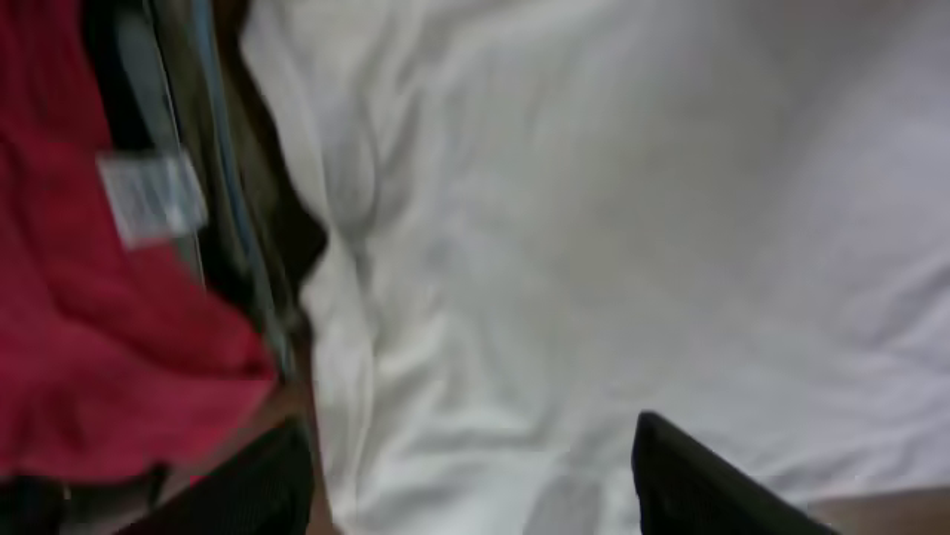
Is the white cloth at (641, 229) positioned to the left or right of the gripper in this frame? Answer in JSON. Answer: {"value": "right"}
